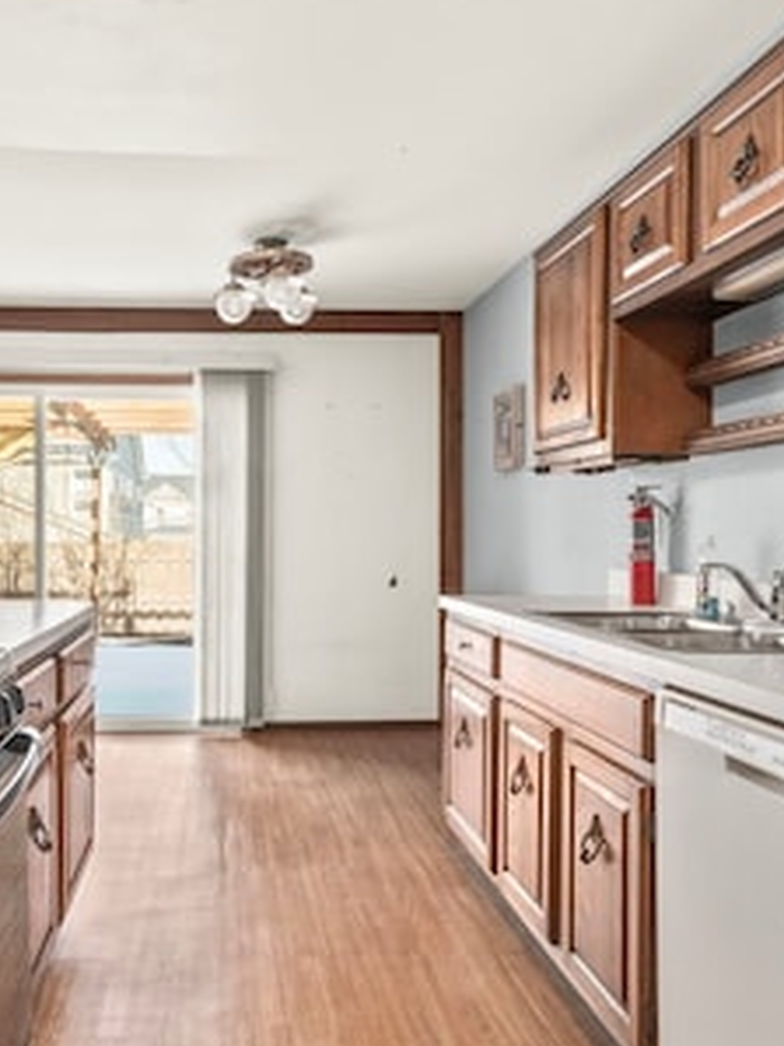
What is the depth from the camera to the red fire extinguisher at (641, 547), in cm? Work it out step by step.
Edge pixels: (644, 489), (643, 607)
True span across the view ≈ 35.7 cm
Span in pixels = sqrt((644 - 643)^2 + (607 - 489)^2) = 118 px
Focal length ≈ 1010 px
Depth = focal length * true span / span in pixels = 1010 * 35.7 / 118 = 305.6 cm
